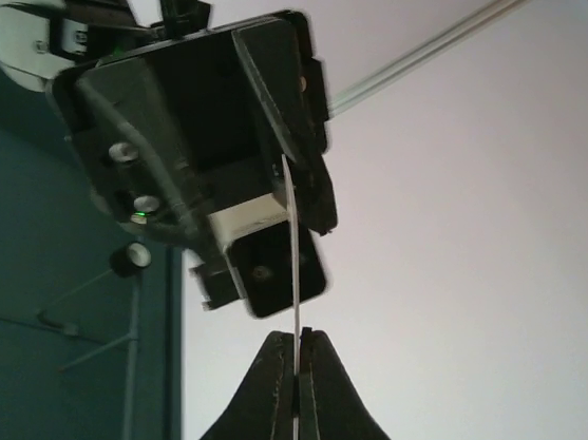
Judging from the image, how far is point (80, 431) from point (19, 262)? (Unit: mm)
972 mm
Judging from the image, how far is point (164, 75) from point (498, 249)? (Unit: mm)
582 mm
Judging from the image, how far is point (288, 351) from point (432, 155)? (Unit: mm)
707 mm
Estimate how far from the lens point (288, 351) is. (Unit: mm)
84 mm
